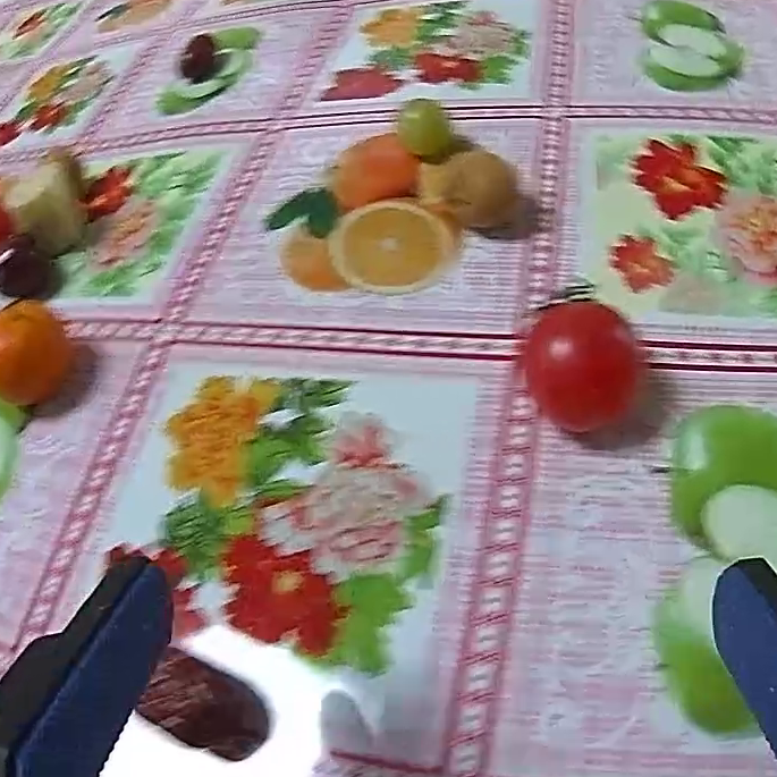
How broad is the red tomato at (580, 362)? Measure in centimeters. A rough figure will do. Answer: Approximately 3 centimeters.
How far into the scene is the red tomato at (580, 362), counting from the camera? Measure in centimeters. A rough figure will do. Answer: Roughly 17 centimeters.
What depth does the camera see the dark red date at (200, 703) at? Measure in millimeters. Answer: It's about 133 millimeters away.
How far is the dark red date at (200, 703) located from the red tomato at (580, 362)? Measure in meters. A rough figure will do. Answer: I get 0.12 meters.
